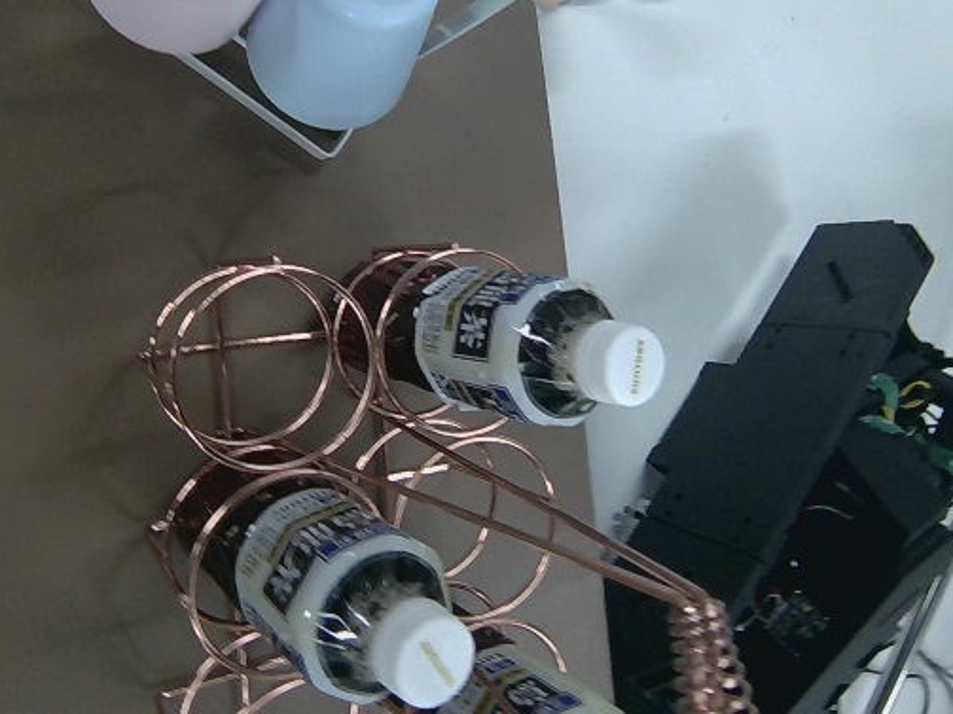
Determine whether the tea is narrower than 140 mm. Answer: Yes.
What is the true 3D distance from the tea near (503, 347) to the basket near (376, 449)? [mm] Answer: 171
